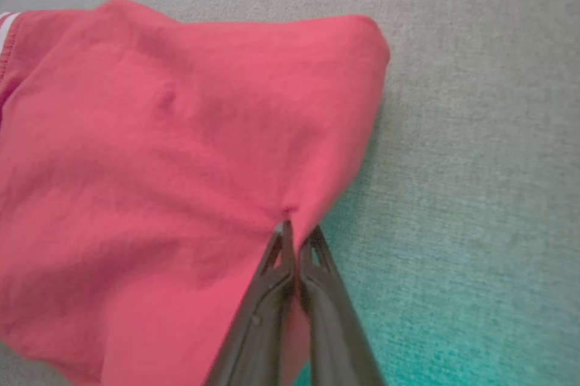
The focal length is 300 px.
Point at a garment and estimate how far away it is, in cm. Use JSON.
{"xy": [159, 134], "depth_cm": 11.2}
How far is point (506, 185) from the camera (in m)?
0.10
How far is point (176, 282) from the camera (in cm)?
10.6
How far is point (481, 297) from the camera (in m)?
0.10
